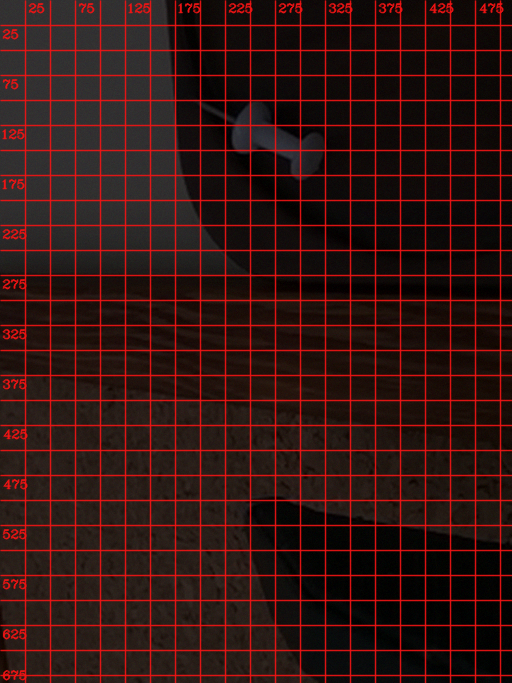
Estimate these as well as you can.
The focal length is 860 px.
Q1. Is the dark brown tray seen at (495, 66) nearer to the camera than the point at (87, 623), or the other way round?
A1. the dark brown tray seen at (495, 66)

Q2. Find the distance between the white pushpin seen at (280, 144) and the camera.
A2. 4.9 inches

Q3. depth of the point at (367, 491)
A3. 5.1 inches

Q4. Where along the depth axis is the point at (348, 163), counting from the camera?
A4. 4.8 inches

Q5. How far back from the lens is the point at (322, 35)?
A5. 4.8 inches

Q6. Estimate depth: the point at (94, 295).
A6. 6.1 inches

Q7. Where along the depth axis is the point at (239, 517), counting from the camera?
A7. 5.7 inches

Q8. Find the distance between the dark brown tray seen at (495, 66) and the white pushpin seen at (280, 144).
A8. 1.3 inches

